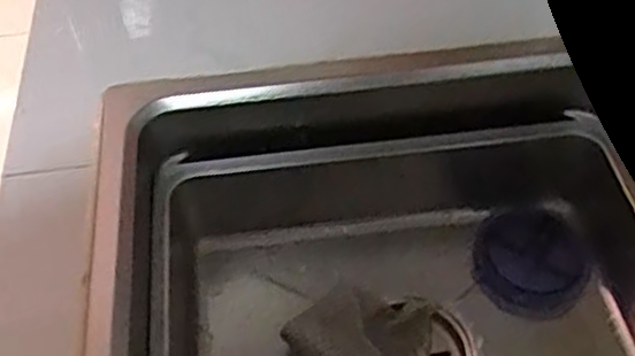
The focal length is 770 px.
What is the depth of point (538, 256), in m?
0.60
